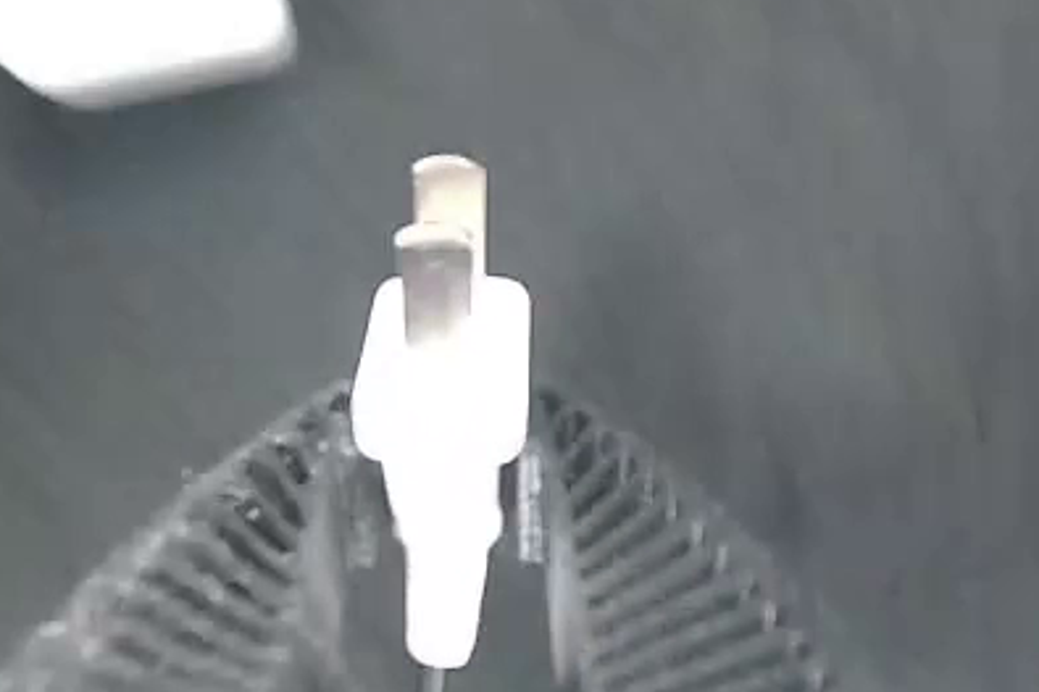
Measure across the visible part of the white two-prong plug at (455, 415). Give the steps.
Real span ~ 1.8 cm
Opposite edges: (354, 392), (526, 431)
Span in the image = sqrt((526 - 354)**2 + (431 - 392)**2) = 176 px
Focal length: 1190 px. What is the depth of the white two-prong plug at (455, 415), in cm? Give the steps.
Depth = focal length * real span / span in the image = 1190 * 1.8 / 176 = 12.2 cm
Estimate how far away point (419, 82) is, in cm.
14.9
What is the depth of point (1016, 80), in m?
0.16
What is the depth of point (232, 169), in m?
0.15
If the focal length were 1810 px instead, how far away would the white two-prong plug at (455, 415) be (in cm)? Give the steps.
Depth = focal length * real span / span in the image = 1810 * 1.8 / 176 = 18.5 cm
